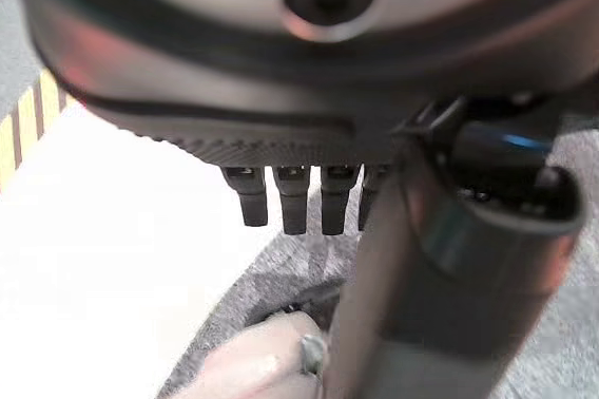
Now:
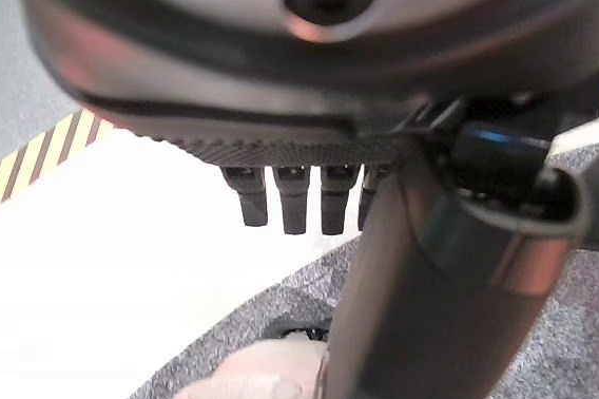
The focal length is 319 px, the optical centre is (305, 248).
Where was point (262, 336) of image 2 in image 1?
[243, 329]
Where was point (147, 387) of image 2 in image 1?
out of view
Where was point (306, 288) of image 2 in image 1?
[270, 269]
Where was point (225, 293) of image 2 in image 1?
[193, 302]
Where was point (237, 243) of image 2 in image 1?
[188, 248]
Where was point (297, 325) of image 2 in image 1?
[273, 307]
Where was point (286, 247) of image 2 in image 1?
[237, 236]
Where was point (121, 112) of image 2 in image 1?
on the gripper
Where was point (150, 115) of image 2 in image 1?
on the gripper
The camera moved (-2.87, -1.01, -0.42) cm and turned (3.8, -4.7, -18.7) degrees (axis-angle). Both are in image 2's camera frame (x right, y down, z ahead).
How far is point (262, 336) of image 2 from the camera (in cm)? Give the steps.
Same point in image 1: (243, 329)
Lens distortion: small
Without the rotation = (243, 329) rotated by (-3.8, 4.7, 18.7) degrees = (243, 330)
Disparity in x = 243 - 262 = -19 px
Pixels from centre = 243 - 305 = -62 px
Depth = (focal length * move right - pixels from centre * move ahead) / disparity = (319 * (-2.87) - (-62) * (-0.42)) / (-19) = (-915.53 - 26.04) / (-19) = -941.57 / (-19) = 49.6 cm
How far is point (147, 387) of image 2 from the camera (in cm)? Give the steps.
Same point in image 1: out of view, so can't triangulate
Estimated depth: about 48.9 cm
